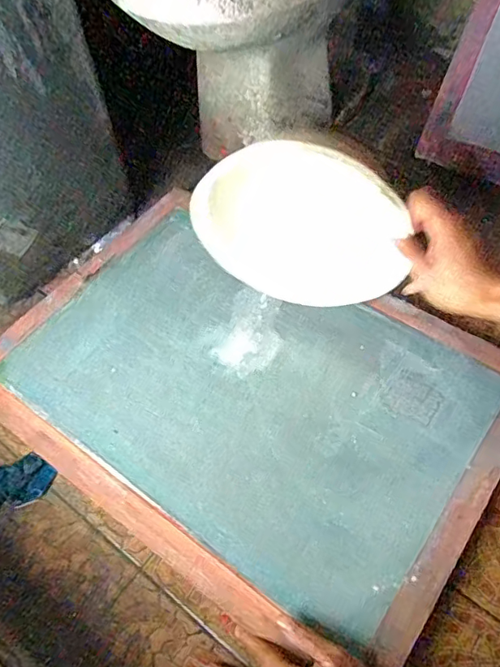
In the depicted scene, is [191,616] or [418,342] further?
[418,342]

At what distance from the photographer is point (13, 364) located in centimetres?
73.4

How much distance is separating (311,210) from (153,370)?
31.8 cm

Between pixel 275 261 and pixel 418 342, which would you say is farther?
pixel 418 342

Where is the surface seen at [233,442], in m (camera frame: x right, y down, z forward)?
(-0.020, 0.137, 0.617)

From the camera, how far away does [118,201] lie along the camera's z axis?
0.872 meters

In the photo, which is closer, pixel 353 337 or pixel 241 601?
pixel 241 601

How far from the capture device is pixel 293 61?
0.847m

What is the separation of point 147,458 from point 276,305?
0.904 feet

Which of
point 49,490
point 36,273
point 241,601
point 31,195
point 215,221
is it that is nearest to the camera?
point 241,601

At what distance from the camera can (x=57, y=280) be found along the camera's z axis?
84.8cm

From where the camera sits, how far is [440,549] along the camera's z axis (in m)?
0.516

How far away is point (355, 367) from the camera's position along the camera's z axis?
65.8cm

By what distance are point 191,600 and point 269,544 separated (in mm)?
107

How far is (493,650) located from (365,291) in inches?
16.08

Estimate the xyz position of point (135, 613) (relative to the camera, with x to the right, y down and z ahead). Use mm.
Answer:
(-125, 306, 537)

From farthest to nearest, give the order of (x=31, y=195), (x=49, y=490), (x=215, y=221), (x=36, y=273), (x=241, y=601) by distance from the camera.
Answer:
(x=36, y=273) → (x=31, y=195) → (x=49, y=490) → (x=215, y=221) → (x=241, y=601)

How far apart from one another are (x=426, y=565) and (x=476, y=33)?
0.838 metres

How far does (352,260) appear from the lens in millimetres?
557

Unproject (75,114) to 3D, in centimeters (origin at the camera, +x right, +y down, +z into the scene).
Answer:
(-24.0, -30.4, 73.2)

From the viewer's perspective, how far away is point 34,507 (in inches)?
24.64

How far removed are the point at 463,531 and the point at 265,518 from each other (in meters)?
0.221

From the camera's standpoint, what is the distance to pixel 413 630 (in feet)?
1.547
